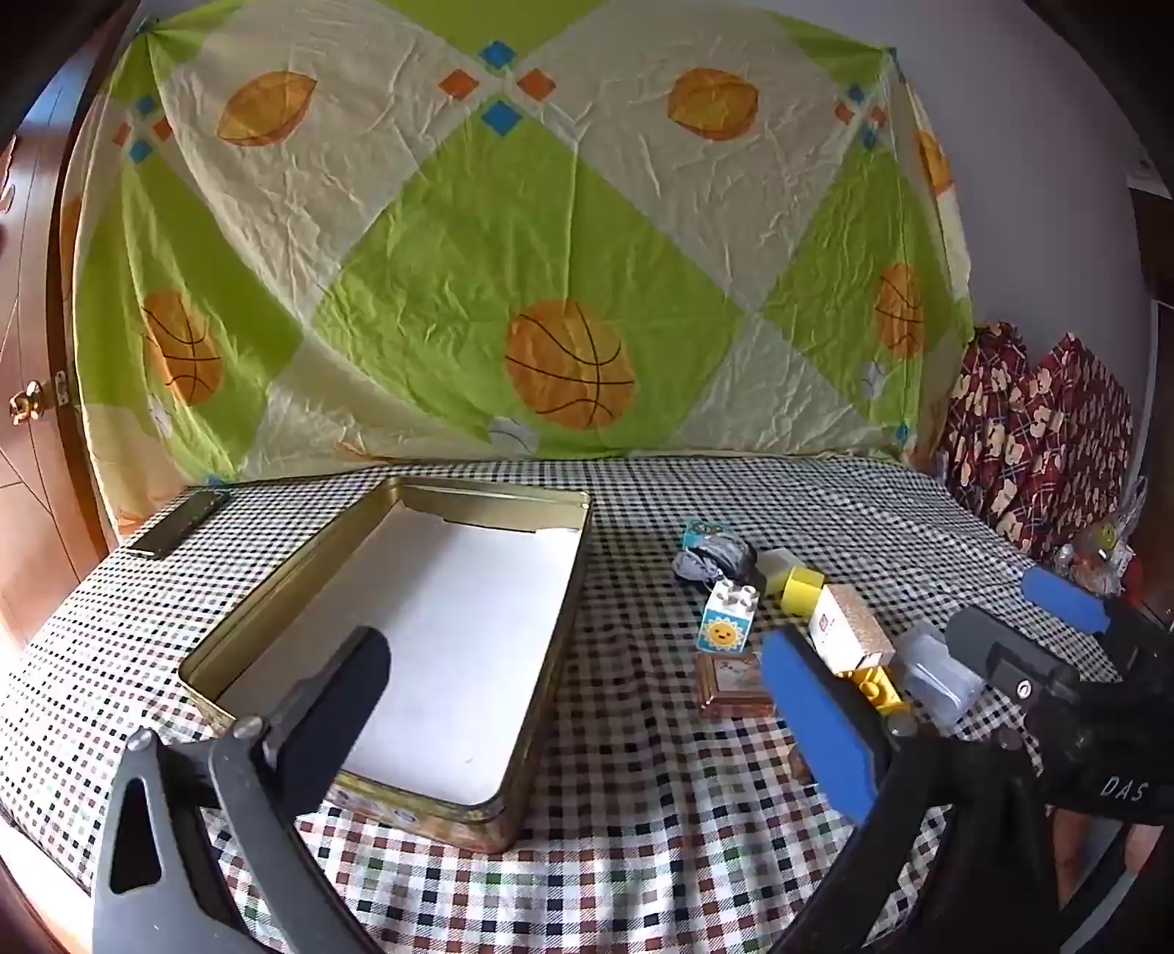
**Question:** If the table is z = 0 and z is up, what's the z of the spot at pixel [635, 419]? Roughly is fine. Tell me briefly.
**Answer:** It's 6 cm up.

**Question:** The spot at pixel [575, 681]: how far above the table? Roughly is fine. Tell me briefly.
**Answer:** It's 0 cm up.

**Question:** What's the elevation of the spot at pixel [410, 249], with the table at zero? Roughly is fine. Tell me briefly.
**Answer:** It's 27 cm up.

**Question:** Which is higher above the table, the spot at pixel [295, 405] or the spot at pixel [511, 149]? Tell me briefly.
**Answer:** The spot at pixel [511, 149] is higher.

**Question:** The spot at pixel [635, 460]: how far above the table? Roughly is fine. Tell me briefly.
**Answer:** Its height is 0 cm.

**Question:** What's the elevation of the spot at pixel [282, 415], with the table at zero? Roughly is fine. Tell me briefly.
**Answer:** It's 9 cm up.

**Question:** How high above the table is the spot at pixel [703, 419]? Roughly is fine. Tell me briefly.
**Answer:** It's 6 cm up.

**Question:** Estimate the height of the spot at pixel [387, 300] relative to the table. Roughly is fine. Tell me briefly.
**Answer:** Its height is 22 cm.

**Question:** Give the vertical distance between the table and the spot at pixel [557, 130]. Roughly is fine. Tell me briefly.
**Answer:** Its height is 42 cm.

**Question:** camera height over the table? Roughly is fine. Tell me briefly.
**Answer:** The camera is at 21 cm.

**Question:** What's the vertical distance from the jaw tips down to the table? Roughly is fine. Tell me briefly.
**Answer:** The drop is 12 cm.

